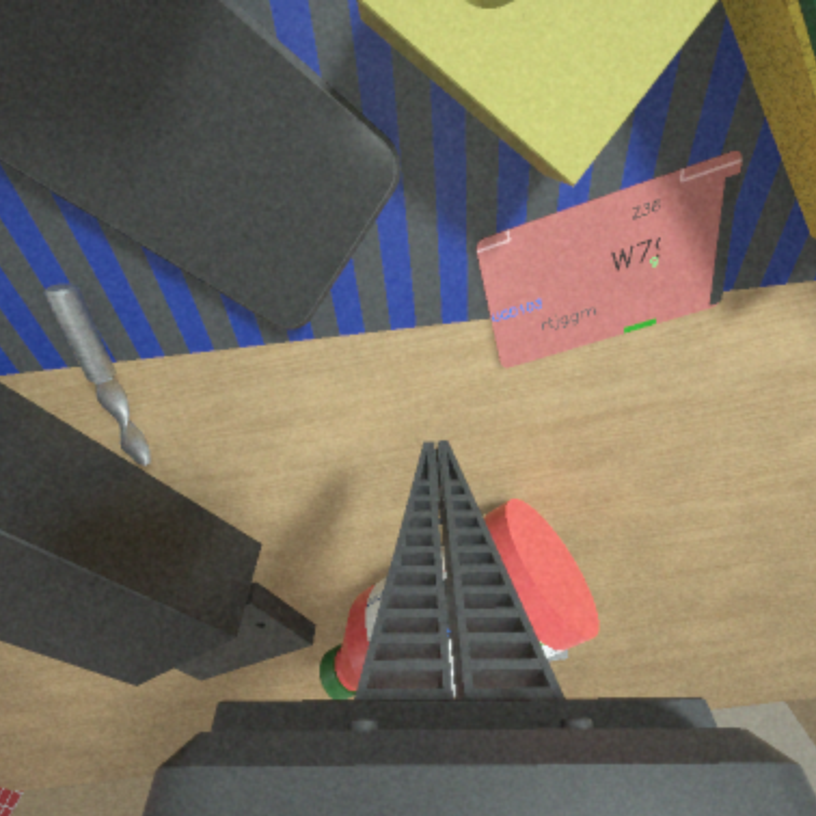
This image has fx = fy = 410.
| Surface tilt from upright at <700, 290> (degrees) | 90 |
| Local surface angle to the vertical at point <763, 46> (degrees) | 0 |
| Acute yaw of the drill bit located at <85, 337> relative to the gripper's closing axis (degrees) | 88 |
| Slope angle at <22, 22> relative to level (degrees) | 0 |
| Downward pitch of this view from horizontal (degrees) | 54 |
